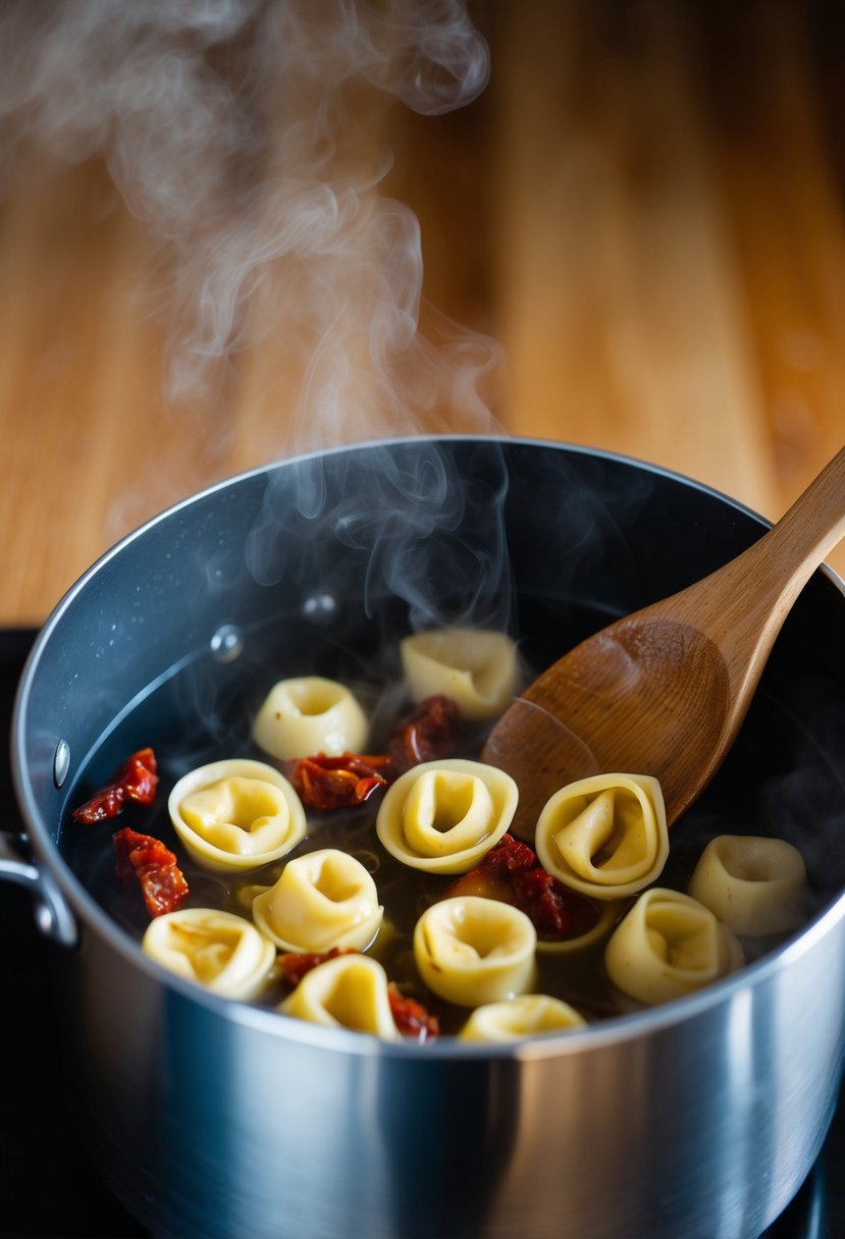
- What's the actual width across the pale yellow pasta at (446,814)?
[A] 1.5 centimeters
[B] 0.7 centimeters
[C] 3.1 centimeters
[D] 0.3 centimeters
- C
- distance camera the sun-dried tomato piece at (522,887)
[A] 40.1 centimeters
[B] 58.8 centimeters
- A
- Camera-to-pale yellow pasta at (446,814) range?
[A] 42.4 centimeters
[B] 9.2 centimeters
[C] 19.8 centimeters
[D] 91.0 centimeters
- A
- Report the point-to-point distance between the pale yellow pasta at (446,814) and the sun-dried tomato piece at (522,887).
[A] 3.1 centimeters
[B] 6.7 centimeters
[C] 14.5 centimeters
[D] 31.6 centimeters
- A
